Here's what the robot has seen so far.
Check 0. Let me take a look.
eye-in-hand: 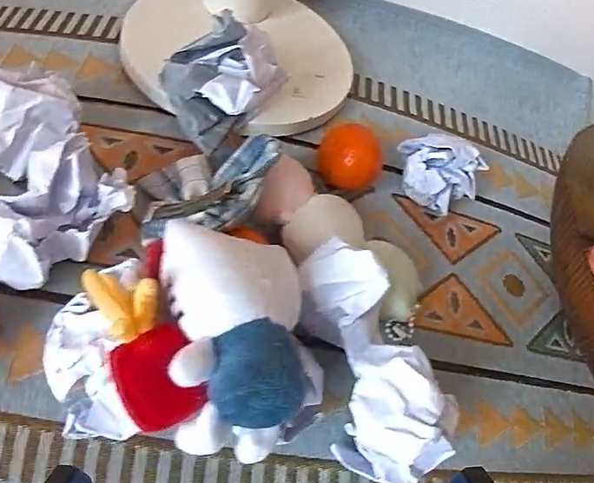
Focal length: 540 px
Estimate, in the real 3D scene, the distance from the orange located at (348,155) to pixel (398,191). Roughly 5.7 centimeters in a straight line.
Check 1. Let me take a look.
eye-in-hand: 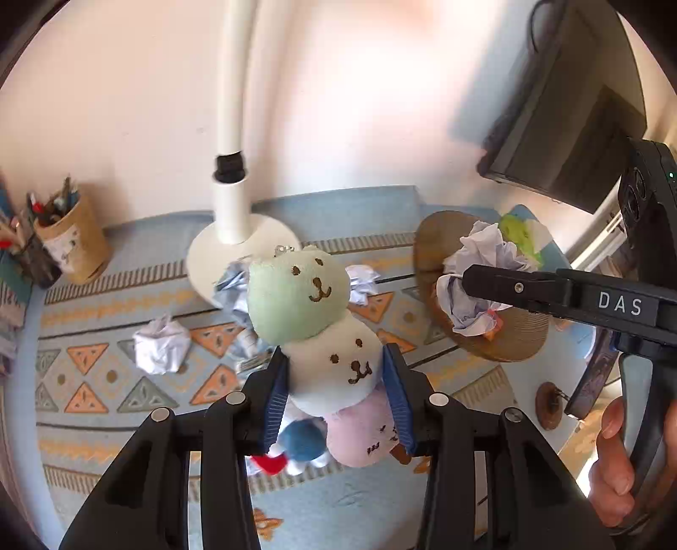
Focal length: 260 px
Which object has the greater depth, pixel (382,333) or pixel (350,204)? Pixel (350,204).
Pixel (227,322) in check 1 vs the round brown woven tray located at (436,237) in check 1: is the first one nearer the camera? Yes
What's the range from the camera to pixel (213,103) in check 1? Depth: 23.1 centimeters.
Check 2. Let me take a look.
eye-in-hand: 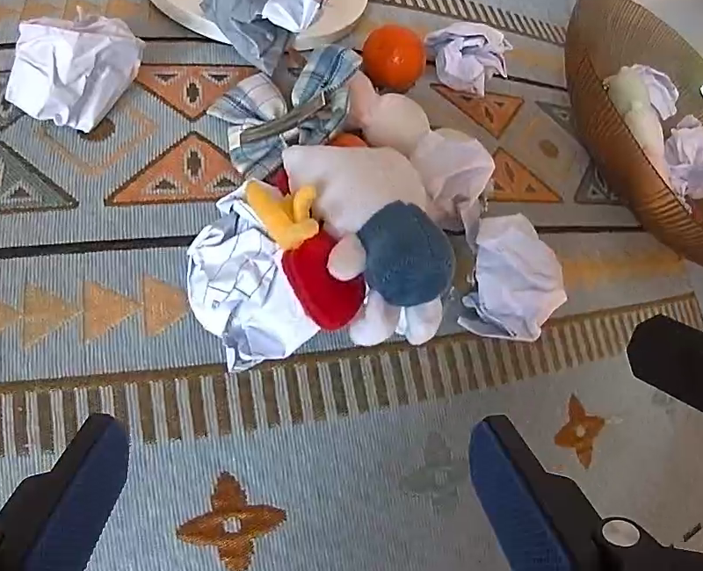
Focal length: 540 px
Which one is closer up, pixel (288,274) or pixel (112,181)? That would be pixel (288,274).
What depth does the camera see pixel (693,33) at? 59.9 centimeters from the camera.
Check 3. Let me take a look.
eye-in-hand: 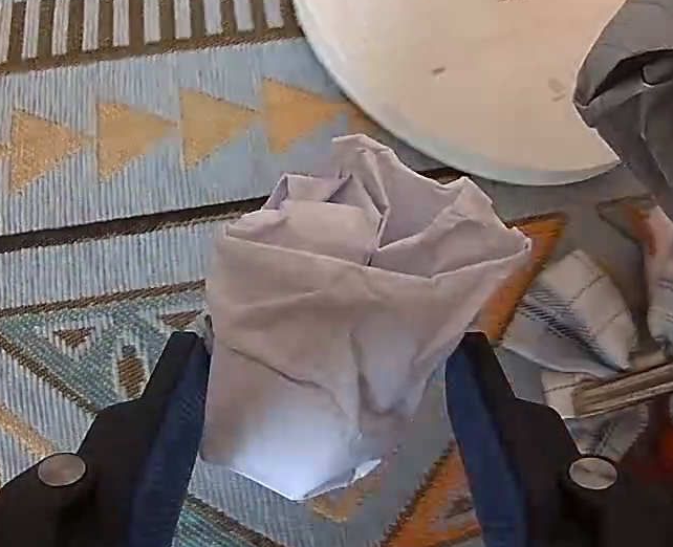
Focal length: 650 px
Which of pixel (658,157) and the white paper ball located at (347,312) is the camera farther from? Pixel (658,157) is further.
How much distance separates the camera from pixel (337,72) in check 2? Looks like 24.7 centimeters.
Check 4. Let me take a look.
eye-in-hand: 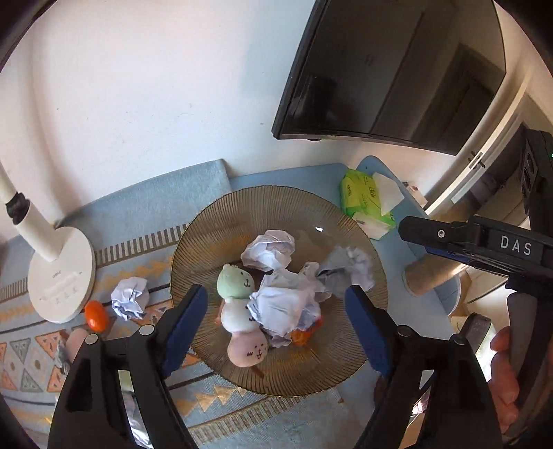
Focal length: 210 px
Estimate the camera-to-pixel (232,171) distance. I'd estimate 38.4 centimeters.
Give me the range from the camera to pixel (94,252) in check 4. It's about 24.0 centimeters away.
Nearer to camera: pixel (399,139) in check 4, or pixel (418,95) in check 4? It looks like pixel (418,95) in check 4 is nearer.
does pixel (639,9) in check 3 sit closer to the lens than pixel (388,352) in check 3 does No
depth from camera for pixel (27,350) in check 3 It's roughly 16.3 centimeters from the lens.
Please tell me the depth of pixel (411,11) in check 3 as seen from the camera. Maybe 20.1 centimeters.
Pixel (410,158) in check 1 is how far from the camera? Around 40.7 centimeters.
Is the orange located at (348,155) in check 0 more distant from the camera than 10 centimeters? Yes
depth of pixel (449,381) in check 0 The depth is 27.9 centimeters.
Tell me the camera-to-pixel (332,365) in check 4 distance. Roughly 20.7 centimeters from the viewpoint.
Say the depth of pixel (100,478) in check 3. About 7.7 centimeters.
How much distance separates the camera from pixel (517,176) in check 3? Estimated at 19.9 centimeters.
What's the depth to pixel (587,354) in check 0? Close to 27.9 centimeters.
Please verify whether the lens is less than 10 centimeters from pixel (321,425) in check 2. No
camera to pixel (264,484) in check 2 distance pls Looks like 21.3 centimeters.
